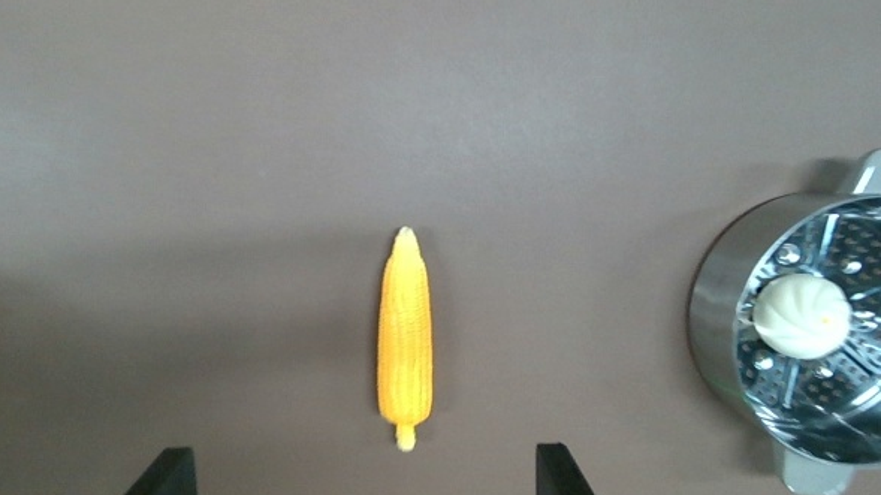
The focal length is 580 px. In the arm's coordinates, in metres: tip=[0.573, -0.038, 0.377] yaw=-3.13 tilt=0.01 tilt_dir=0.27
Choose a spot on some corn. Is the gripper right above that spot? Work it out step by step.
Corn: at (404, 373)
Where the gripper would land: (392, 261)
Gap right in the picture: about 0.009 m
Gap up in the picture: about -0.100 m
Picture right, in the arm's axes = (cos(yaw), sin(yaw)) = (cos(-3.13), sin(-3.13)) = (-1.000, -0.012)
Picture up, in the arm's axes = (-sin(yaw), cos(yaw)) = (0.012, -1.000)
Move = gap right * picture right + gap up * picture up = 0.009 * (-1.000, -0.012) + (-0.100) * (0.012, -1.000) = (-0.010, 0.100) m
Goal = tip + move = (0.573, -0.038) + (-0.010, 0.100) = (0.563, 0.062) m
Distance to move = sqrt((-0.010)^2 + 0.100^2) = 0.100 m
Lined up (within 0.02 m)? 0.100 >= 0.02, so no
